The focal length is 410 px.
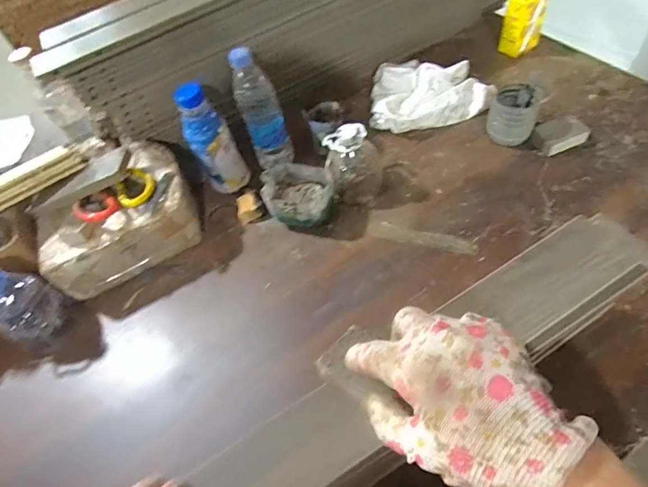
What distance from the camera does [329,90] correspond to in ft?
2.660

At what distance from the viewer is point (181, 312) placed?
2.004 feet

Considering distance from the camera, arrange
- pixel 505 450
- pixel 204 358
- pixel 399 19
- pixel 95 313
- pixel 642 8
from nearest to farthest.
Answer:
pixel 505 450, pixel 204 358, pixel 95 313, pixel 399 19, pixel 642 8

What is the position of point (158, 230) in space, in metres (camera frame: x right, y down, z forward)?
(-0.243, -0.019, 0.606)

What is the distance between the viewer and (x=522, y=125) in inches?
24.91

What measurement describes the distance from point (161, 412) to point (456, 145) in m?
0.599

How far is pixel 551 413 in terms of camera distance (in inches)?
8.26

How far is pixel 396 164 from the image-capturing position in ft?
2.275

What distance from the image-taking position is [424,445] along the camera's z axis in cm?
22.0

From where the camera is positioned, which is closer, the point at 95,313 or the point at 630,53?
the point at 95,313

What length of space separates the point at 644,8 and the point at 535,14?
0.729 metres

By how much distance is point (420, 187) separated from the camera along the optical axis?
66.3cm

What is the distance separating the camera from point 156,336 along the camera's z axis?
1.956 feet

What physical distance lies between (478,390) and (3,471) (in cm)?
61.0

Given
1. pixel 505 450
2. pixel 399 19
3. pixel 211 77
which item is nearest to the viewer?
pixel 505 450

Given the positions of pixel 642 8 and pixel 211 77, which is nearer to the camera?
pixel 211 77

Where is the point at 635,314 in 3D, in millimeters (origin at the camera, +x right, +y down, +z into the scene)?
(374, 85, 495)

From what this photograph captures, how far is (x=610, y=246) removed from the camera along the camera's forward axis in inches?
13.85

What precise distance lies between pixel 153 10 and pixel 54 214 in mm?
359

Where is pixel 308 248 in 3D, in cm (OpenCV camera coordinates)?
(-2.4, 0.8, 63.1)

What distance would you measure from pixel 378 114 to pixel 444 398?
0.589 metres

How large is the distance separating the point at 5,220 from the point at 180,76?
0.337m

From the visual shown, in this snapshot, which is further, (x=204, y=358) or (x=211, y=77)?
(x=211, y=77)
